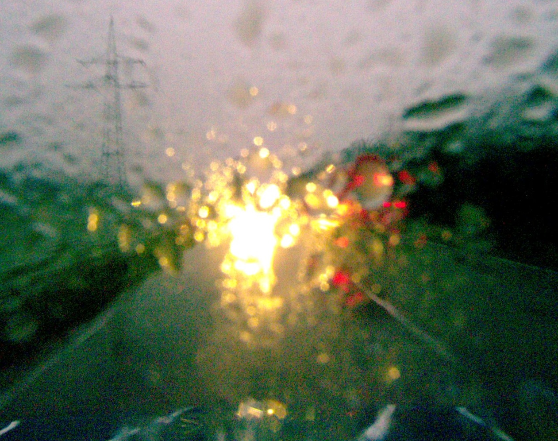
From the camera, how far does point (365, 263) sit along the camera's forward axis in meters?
10.3

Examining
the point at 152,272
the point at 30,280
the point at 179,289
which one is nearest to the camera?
the point at 179,289

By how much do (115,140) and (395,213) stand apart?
62969mm

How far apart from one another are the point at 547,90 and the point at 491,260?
13075 millimetres

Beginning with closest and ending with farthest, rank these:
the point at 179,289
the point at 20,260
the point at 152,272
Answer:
the point at 179,289 → the point at 152,272 → the point at 20,260

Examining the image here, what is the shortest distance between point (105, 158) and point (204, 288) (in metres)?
62.2

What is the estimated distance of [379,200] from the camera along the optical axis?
11.4 meters

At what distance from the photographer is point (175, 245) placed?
47.7ft

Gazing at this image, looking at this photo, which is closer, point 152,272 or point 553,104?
point 152,272

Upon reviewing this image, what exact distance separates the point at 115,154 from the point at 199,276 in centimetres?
6022

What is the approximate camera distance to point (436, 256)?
11108 millimetres

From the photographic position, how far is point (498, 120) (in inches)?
720

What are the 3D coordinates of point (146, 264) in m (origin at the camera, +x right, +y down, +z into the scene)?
(-3.54, 1.16, 10.56)

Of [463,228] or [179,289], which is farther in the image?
[463,228]

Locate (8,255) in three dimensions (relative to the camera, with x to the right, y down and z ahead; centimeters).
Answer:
(-1614, 207, 2319)

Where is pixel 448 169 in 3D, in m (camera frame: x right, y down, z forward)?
(9.07, -2.79, 22.23)

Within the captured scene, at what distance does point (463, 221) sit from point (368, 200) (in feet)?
35.4

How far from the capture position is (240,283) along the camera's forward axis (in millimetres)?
7934

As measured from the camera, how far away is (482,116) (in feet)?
62.7

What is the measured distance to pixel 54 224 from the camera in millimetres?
54683

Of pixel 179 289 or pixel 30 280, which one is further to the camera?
pixel 30 280

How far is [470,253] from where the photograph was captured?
11.7 metres

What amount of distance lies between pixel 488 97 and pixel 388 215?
12873 millimetres
